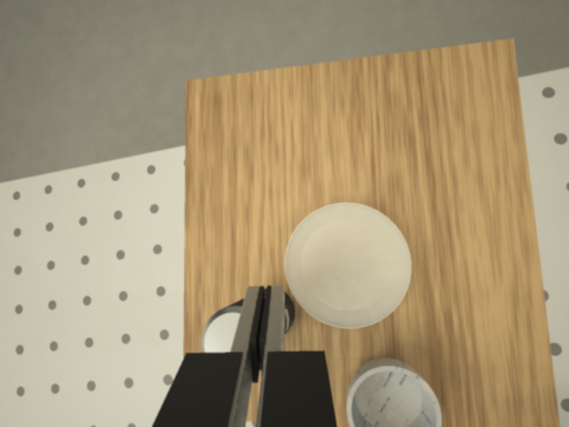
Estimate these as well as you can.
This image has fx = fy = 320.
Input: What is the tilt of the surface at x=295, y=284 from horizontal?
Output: 29 degrees
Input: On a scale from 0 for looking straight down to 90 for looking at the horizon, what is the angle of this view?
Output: 12 degrees
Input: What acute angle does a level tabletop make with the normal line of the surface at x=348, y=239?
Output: 90 degrees
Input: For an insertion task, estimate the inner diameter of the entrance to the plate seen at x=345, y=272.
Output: 13 cm
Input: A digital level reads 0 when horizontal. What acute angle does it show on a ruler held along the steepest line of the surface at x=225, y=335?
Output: 0 degrees
